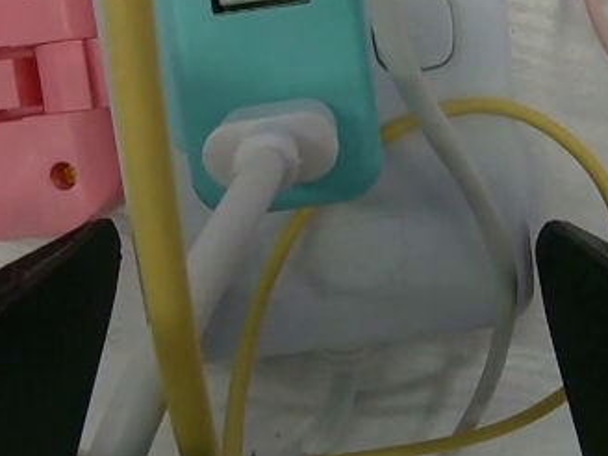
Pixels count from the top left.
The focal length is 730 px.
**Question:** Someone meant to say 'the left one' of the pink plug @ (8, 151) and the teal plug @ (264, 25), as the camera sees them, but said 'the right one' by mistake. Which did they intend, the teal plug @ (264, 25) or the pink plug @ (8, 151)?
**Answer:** the pink plug

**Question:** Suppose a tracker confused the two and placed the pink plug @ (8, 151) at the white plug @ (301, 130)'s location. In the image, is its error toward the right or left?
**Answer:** right

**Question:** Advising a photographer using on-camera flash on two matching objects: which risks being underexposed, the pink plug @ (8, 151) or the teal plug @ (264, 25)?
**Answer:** the pink plug

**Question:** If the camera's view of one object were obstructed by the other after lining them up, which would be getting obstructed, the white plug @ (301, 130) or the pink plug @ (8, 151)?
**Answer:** the pink plug

